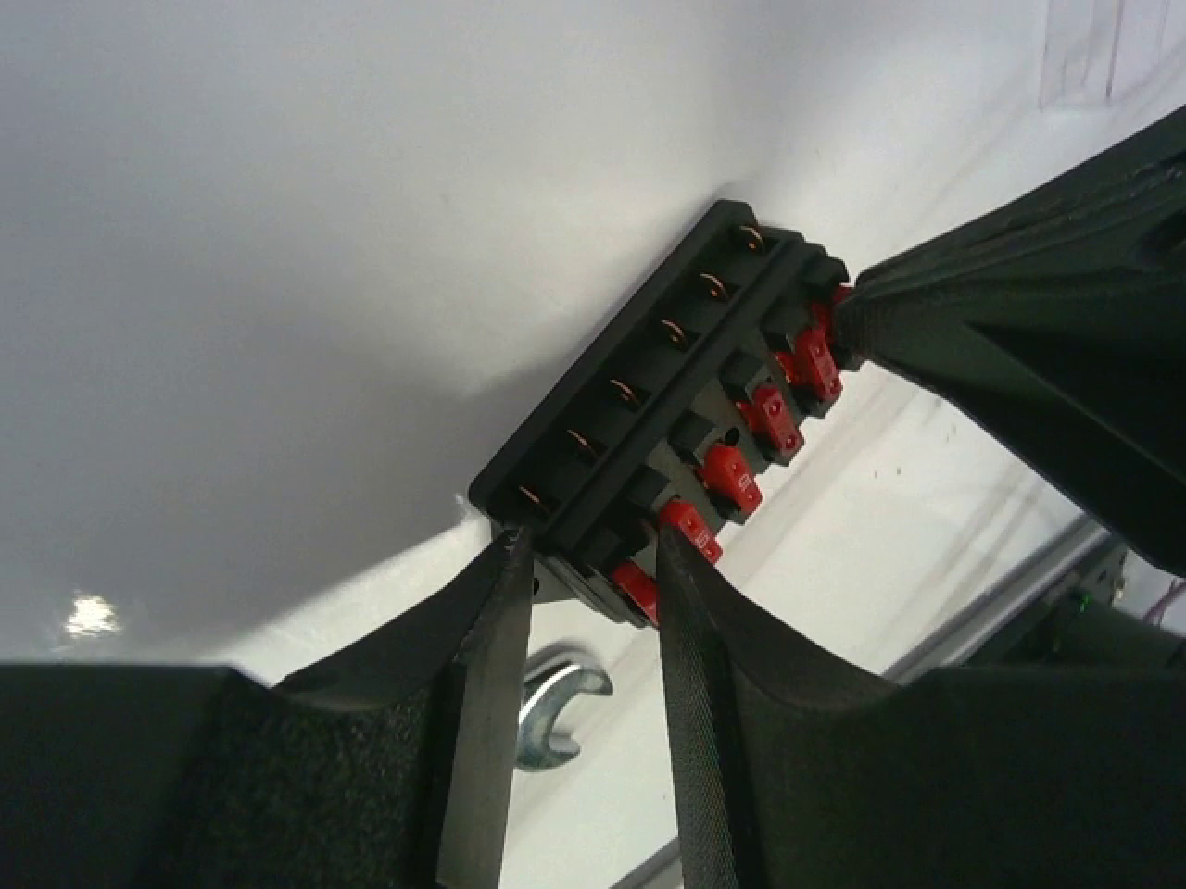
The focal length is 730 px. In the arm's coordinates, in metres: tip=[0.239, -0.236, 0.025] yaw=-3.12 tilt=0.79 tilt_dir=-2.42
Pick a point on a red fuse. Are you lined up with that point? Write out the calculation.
Red fuse: pixel (677, 513)
Where the gripper would land if lowered straight down: (563, 535)
Offset right in the image ≈ 0.015 m
Offset up in the image ≈ 0.008 m
Image right, in the arm's axes = (cos(yaw), sin(yaw)) = (cos(-3.12), sin(-3.12)) = (-1.000, -0.022)
Image up, in the arm's axes = (-sin(yaw), cos(yaw)) = (0.022, -1.000)
Move = offset right × image right + offset up × image up = 0.015 × (-1.000, -0.022) + 0.008 × (0.022, -1.000) = (-0.015, -0.008) m
New position = tip + move = (0.239, -0.236) + (-0.015, -0.008) = (0.224, -0.244) m
Distance to move = √((-0.015)² + (-0.008)²) = 0.017 m
Lined up (within 0.02 m)? 0.017 < 0.02, so yes
